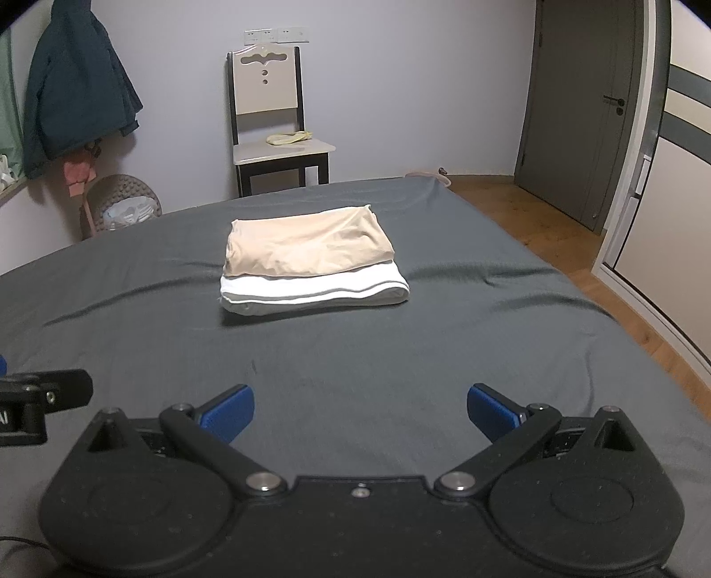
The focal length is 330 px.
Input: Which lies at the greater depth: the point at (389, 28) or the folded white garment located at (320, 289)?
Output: the point at (389, 28)
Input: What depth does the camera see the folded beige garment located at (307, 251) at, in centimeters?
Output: 36 cm
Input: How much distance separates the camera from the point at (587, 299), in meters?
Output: 0.38 m
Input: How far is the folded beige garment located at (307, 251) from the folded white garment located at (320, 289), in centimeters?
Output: 5 cm
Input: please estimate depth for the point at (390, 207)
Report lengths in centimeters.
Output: 58 cm
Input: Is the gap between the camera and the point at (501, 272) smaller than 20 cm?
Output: no
